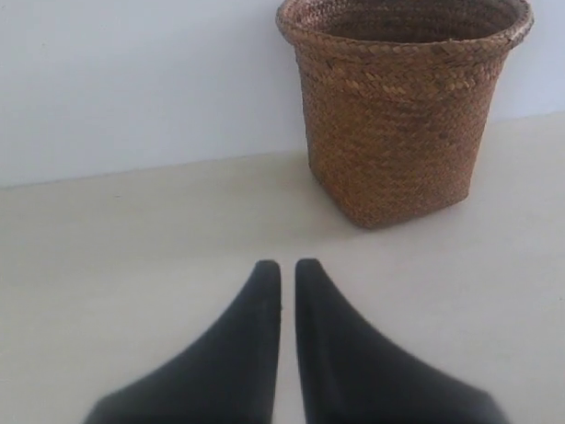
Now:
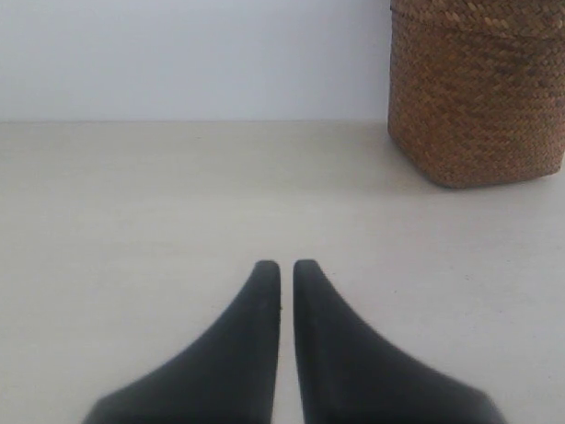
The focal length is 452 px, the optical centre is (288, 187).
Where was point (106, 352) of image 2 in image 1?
out of view
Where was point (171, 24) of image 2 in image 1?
[69, 82]
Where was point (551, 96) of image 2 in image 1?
[452, 143]
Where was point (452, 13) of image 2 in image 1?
[352, 81]
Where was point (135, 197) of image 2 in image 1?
[54, 286]
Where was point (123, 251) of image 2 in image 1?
[47, 361]
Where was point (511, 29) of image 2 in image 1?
[408, 95]
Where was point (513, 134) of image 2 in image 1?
[421, 180]
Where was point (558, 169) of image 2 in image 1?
[466, 196]
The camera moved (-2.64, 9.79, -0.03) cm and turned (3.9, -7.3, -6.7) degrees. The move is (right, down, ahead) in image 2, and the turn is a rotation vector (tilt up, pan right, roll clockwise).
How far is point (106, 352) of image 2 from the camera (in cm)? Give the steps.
Match in image 1: out of view, so can't triangulate
Estimated depth ≈ 32.0 cm
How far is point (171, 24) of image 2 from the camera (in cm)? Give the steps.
Match in image 1: (69, 82)
Lens distortion: small
Corrected for the turn = (69, 82) rotated by (-3.9, 7.3, 6.7) degrees = (150, 98)
Disparity in y = 98 − 24 = 74 px
Pixels from centre = 98 − 187 = -89 px
Depth = (focal length × move down − pixels from centre × move ahead) / disparity = (452 × 9.79 − (-89) × (-0.03)) / 74 = (4425.08 − 2.67) / 74 = 4422.41 / 74 = 59.8 cm
